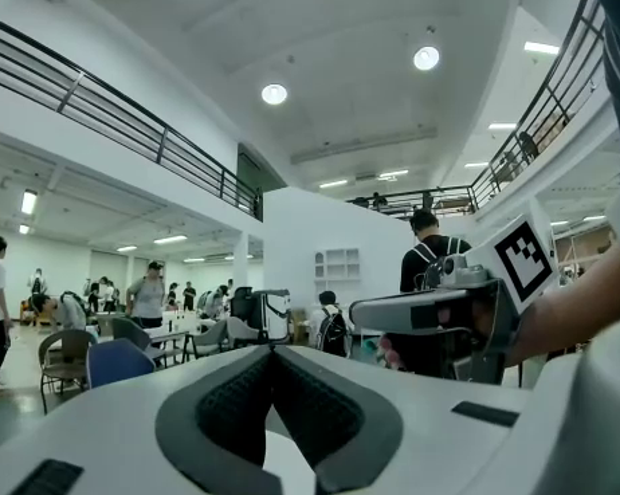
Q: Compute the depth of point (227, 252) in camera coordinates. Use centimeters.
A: approx. 790.1 cm
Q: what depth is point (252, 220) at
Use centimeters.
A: approx. 547.3 cm
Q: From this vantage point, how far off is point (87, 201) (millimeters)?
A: approx. 2463 mm
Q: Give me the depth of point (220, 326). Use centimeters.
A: approx. 219.6 cm
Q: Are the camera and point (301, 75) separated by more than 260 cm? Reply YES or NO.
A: YES
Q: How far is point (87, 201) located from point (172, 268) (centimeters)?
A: approx. 522.1 cm
